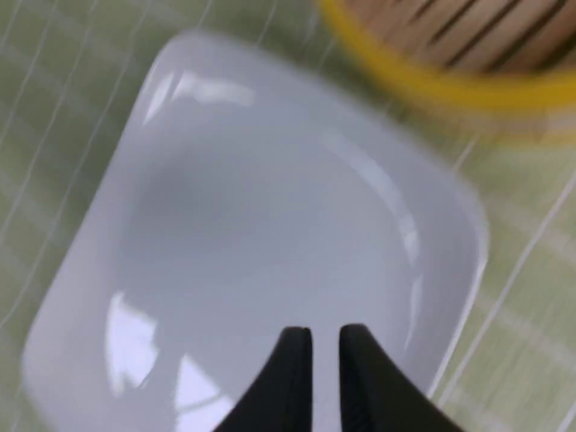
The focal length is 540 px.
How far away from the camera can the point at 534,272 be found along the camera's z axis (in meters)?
0.246

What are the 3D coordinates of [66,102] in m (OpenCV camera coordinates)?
(-0.168, -0.086, 0.422)

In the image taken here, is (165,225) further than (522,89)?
Yes

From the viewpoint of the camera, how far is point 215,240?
33.2cm

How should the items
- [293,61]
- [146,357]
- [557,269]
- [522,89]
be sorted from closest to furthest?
[522,89], [557,269], [293,61], [146,357]

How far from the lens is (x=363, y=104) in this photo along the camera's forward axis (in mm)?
287

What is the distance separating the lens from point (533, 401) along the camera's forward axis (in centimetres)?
24.2

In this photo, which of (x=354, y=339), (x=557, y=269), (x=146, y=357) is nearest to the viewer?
(x=354, y=339)

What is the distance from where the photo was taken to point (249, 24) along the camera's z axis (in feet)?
1.102

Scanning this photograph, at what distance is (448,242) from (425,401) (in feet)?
0.581

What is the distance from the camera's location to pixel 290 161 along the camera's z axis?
0.307 m

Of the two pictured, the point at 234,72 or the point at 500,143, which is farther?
the point at 234,72

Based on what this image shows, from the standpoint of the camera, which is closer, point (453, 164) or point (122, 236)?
point (453, 164)

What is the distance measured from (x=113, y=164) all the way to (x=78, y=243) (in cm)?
5.9

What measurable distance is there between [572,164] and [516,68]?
0.163 ft

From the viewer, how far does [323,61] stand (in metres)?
0.306

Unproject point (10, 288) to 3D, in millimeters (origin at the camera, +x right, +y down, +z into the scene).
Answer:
(-218, 57, 434)

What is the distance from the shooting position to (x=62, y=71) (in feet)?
1.399

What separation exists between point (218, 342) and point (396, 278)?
11.8 centimetres

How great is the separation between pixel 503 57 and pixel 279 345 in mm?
194

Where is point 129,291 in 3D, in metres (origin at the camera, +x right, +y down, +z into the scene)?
(-0.106, 0.051, 0.365)

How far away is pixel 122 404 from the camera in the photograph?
1.163 ft

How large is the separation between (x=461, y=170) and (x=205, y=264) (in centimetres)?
16.1
